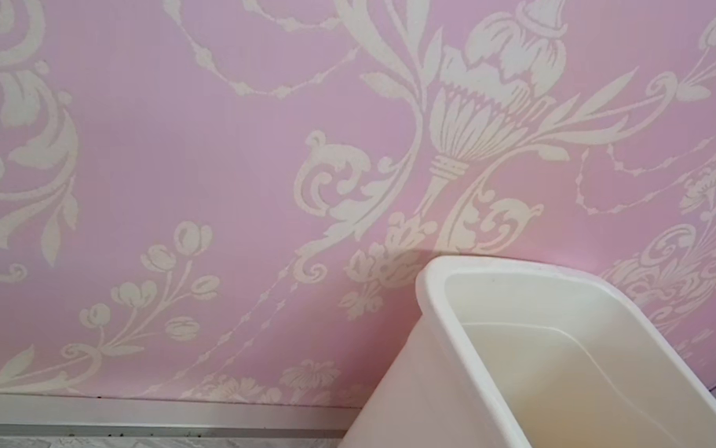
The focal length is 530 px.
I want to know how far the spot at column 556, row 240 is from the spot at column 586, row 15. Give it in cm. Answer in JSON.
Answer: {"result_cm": 16.0}
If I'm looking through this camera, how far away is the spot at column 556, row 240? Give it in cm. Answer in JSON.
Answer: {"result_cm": 40.4}
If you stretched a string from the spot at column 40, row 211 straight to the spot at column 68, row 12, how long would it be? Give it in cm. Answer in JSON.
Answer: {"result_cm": 9.7}
